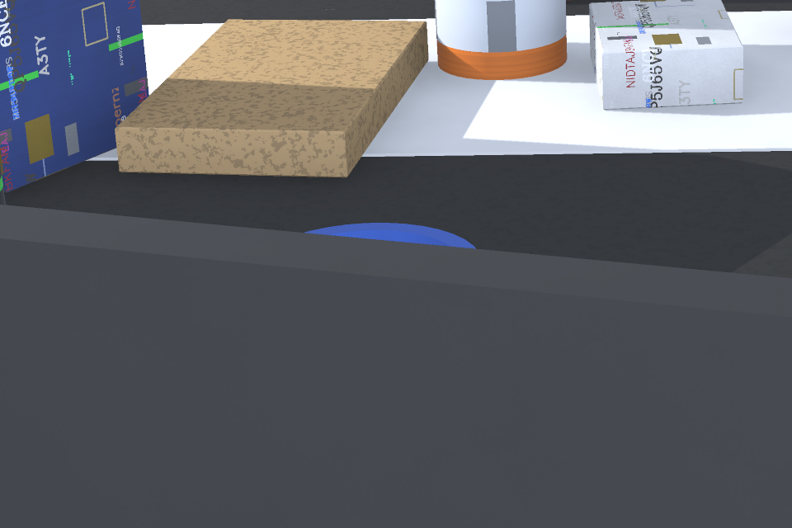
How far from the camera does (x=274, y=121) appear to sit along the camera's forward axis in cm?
100.4

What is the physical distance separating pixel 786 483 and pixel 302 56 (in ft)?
2.227

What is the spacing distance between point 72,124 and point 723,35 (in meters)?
0.322

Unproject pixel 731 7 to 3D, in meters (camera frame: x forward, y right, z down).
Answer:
(1.226, 0.191, -0.146)

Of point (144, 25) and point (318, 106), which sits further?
point (144, 25)

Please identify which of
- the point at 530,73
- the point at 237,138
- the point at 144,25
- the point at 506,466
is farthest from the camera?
the point at 144,25

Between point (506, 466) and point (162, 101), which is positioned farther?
point (162, 101)

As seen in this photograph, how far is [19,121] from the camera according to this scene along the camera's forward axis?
0.997 metres

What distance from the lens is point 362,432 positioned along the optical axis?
0.486 metres

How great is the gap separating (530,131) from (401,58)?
9.1cm

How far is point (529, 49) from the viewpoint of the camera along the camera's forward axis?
1115 mm

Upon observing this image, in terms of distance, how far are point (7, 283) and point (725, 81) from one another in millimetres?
612

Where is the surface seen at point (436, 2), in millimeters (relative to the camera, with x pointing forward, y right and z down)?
(1132, 21, -138)

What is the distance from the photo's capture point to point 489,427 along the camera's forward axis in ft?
1.551

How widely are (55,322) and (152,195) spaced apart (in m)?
0.487

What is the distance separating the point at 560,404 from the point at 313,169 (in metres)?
0.542

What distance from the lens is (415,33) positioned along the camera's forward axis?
112.7cm

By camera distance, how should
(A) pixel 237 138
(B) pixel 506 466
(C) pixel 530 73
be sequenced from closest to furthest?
(B) pixel 506 466
(A) pixel 237 138
(C) pixel 530 73

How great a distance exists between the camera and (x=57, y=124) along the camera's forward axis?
1017mm

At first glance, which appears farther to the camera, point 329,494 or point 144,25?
point 144,25

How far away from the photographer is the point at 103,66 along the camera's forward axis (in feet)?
3.389

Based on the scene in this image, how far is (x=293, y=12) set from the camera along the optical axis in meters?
1.268

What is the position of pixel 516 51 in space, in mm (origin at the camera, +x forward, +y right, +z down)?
(1114, 62, -110)
